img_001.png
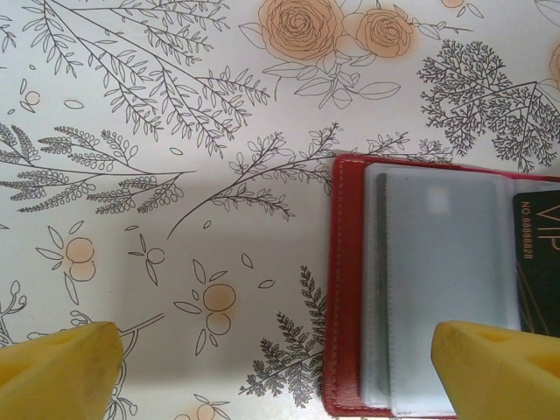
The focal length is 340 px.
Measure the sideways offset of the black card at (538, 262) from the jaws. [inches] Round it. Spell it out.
right by four inches
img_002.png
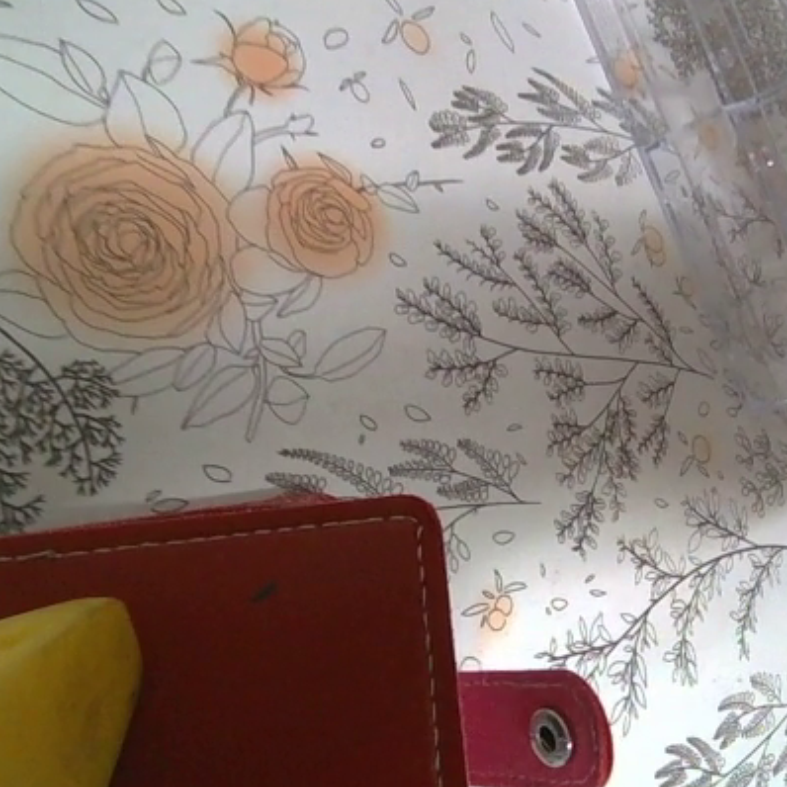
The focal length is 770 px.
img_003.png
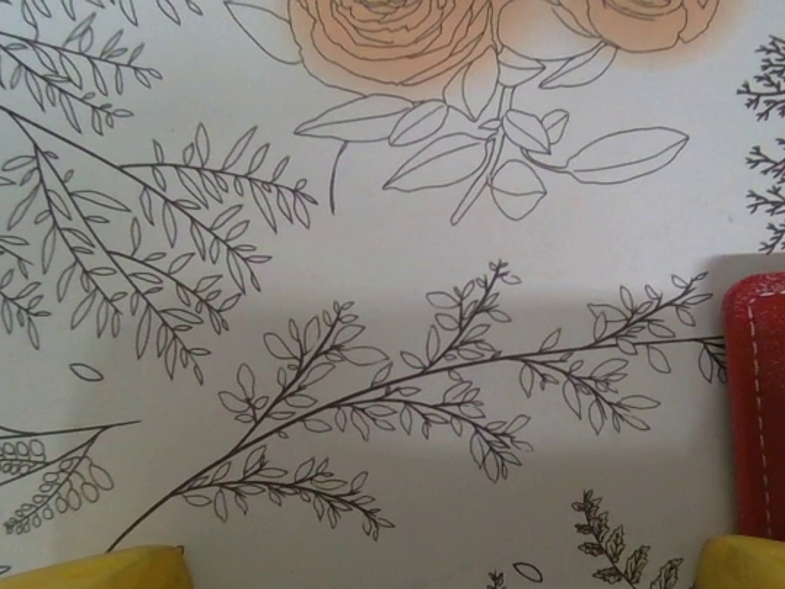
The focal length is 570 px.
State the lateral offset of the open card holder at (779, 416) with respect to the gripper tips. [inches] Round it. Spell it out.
right by two inches
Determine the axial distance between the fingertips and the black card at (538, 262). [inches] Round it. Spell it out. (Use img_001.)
two inches
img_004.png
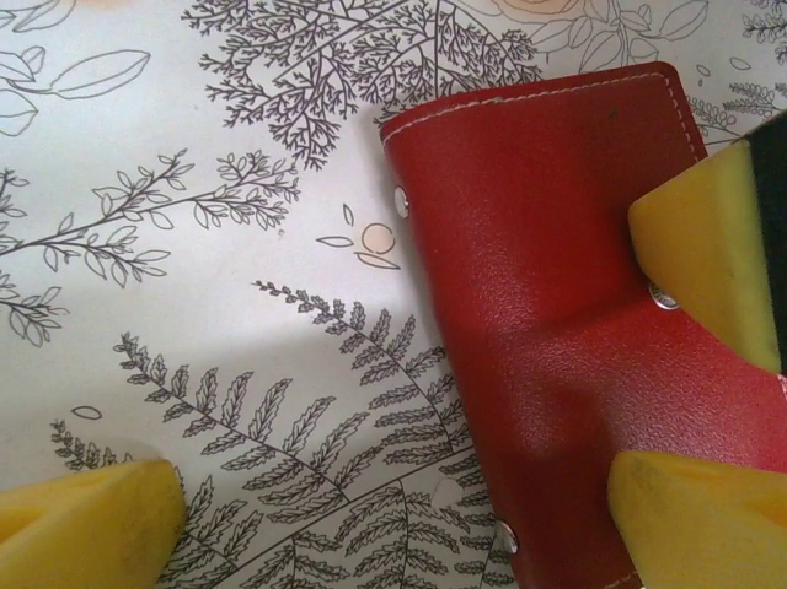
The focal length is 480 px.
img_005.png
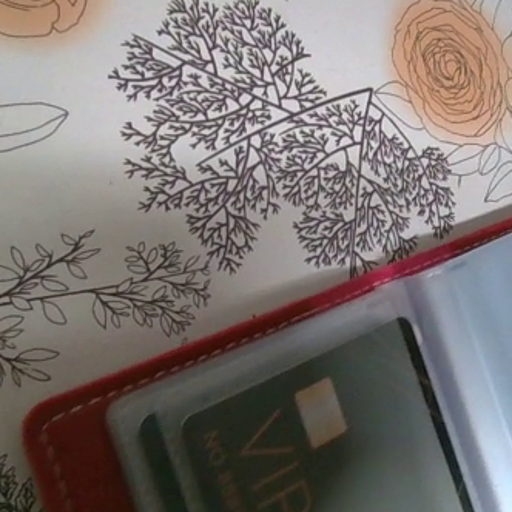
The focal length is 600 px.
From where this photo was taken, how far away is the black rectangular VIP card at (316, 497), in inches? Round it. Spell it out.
four inches
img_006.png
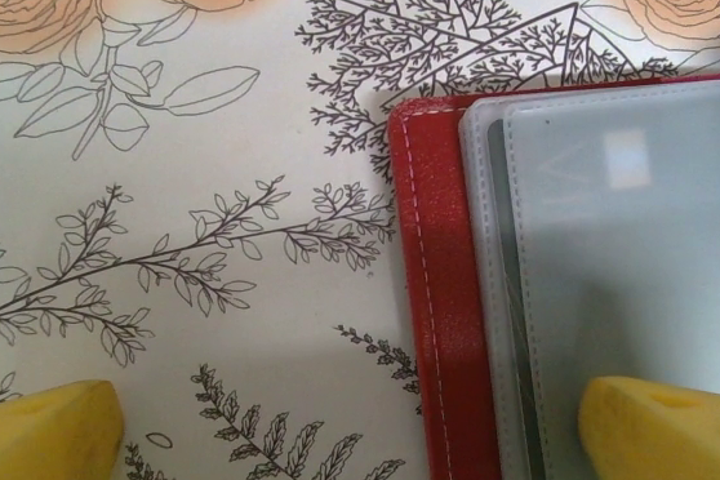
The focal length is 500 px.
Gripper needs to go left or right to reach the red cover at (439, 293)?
right
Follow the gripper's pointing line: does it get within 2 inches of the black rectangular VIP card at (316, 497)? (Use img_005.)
yes
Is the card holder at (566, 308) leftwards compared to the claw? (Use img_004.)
no
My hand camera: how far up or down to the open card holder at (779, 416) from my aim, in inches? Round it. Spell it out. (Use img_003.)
up by one inch
